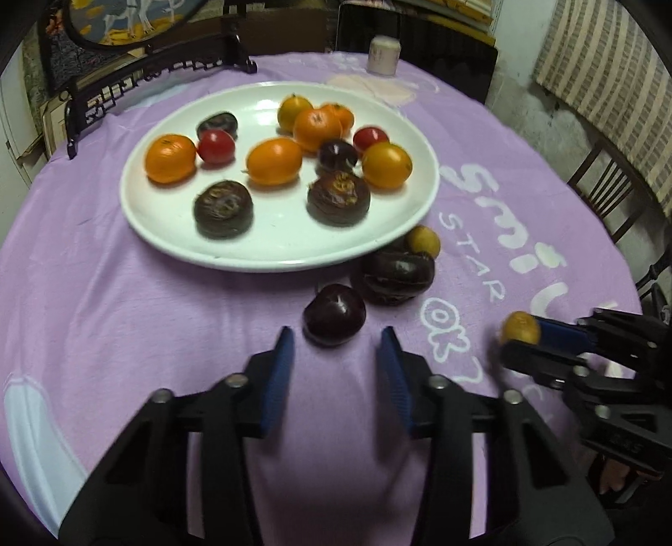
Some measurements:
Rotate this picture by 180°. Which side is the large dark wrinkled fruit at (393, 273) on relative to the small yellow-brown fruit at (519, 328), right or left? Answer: right
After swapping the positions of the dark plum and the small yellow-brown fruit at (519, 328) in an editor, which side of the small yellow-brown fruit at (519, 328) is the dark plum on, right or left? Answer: right
